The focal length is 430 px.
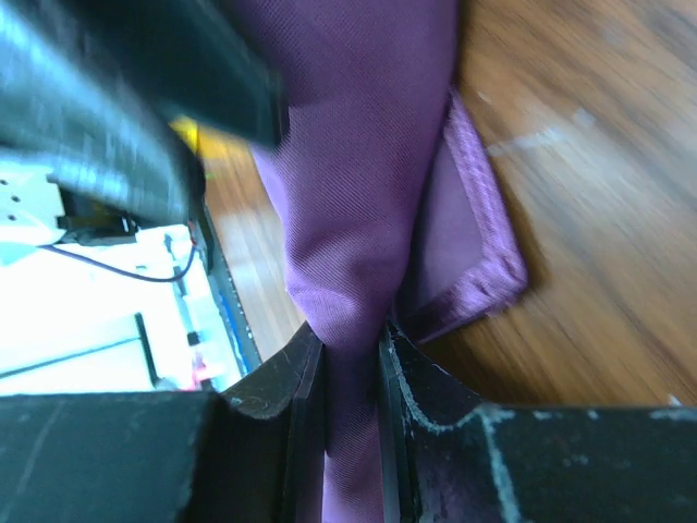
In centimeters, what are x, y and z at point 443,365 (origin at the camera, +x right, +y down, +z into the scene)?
(1.9, 2.1, 9.4)

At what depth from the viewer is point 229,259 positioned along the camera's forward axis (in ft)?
1.402

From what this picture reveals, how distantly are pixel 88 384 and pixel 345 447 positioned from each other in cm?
265.1

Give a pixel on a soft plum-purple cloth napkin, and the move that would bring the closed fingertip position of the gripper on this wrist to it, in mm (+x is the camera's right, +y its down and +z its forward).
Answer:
[359, 163], offset (2, -43, -48)

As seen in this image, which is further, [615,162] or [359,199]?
[359,199]

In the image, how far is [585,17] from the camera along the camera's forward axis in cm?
7.1

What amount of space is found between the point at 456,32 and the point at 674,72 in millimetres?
48

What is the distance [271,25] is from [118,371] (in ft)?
8.768

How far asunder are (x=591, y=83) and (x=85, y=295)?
2.664 metres

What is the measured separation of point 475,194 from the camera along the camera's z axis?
101 mm

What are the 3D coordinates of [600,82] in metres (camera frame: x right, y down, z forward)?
(0.041, -0.031, 0.071)

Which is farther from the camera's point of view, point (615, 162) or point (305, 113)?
point (305, 113)

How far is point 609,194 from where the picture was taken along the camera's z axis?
0.244ft

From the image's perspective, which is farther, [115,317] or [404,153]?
[115,317]

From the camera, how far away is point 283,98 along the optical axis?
0.251ft

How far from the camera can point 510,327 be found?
0.104 metres

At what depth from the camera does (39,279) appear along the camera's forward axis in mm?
2133

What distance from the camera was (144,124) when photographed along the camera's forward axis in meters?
0.061
